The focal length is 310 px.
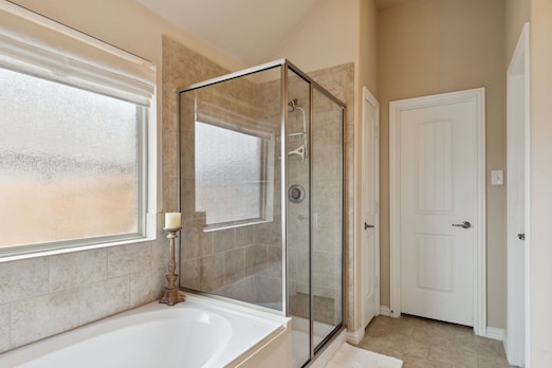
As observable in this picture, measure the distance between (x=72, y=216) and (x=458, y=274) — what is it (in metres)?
3.08

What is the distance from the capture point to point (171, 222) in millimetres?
1840

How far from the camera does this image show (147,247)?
1.84 m

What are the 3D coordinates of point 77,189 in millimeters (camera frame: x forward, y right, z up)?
(1563, -1057, -32)

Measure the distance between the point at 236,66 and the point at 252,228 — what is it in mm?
1434

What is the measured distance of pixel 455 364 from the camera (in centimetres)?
223

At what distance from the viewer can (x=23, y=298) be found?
1272 millimetres

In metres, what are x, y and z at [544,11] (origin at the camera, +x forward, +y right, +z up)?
(1.63, 1.29, 0.83)

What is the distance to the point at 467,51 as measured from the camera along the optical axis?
288cm

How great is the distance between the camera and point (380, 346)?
8.08 feet

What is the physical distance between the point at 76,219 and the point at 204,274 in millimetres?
912

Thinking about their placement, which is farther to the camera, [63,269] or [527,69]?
[527,69]

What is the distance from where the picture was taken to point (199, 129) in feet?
7.07

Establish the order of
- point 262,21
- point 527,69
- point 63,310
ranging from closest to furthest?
point 63,310, point 527,69, point 262,21

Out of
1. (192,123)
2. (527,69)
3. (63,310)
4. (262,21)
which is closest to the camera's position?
(63,310)

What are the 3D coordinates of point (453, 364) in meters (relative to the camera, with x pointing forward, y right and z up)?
(2.23, 1.25, -1.28)

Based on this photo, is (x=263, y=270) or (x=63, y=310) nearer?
(x=63, y=310)

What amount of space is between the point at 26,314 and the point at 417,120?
325 cm

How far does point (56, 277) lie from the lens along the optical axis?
4.56ft

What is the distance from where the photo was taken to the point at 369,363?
220 cm

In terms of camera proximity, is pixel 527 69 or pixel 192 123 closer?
pixel 527 69

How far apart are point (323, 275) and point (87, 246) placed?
160 centimetres

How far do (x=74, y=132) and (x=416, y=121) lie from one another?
283cm
